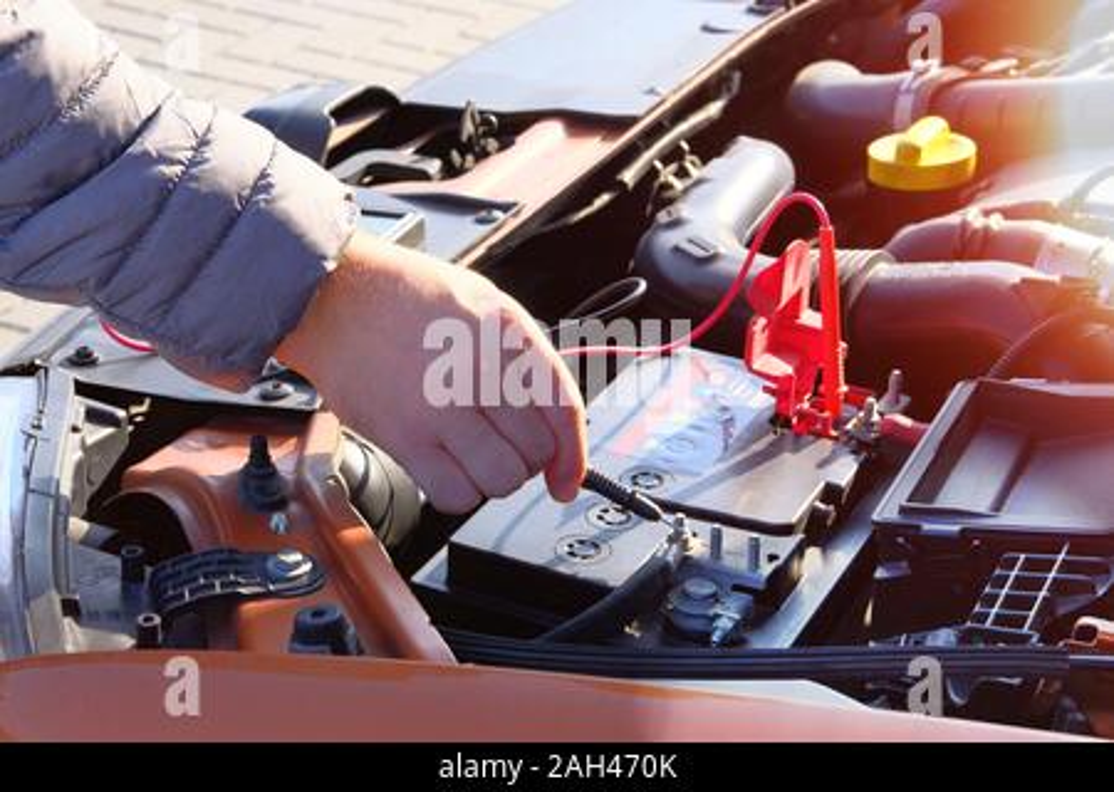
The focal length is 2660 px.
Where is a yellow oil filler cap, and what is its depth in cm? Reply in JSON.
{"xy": [924, 159], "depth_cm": 174.7}
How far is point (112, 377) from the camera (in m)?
1.447
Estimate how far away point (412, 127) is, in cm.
185.3
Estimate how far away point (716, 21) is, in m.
1.960
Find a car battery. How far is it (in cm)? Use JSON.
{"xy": [682, 469], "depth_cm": 140.9}
